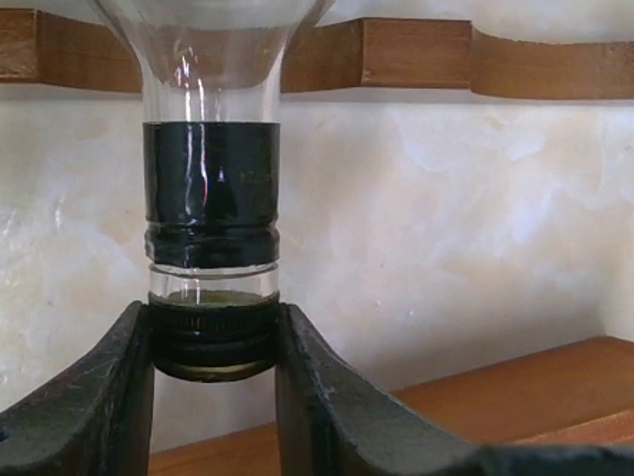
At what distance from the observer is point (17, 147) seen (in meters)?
0.160

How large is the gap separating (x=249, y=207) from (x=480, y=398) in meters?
0.092

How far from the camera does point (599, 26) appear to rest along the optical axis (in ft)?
0.651

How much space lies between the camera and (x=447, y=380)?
0.193 metres

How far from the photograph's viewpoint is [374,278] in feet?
0.616

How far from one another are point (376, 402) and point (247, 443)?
96 millimetres

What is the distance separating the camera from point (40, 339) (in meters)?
0.165

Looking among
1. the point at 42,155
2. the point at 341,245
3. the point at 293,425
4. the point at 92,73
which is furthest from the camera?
the point at 341,245

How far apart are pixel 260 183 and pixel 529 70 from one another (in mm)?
84

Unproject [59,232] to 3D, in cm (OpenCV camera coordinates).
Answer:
(-7.2, -0.2, 16.4)

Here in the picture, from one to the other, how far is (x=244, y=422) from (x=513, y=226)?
0.100 m

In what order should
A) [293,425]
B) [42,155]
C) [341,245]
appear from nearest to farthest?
[293,425], [42,155], [341,245]

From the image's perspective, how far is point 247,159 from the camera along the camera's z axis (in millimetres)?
126

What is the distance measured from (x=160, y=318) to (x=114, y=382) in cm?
3.5

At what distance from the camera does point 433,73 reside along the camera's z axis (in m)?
0.143

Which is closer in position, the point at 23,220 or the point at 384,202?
the point at 23,220

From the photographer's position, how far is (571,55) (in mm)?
172

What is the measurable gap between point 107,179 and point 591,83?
0.134m

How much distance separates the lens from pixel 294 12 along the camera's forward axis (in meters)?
0.126

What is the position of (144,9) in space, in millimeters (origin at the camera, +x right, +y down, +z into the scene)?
(-34, -45, 117)

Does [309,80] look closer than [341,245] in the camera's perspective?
Yes

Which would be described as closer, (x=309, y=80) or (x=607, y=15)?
(x=309, y=80)

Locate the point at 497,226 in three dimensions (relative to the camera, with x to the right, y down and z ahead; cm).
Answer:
(5.4, -0.4, 19.6)
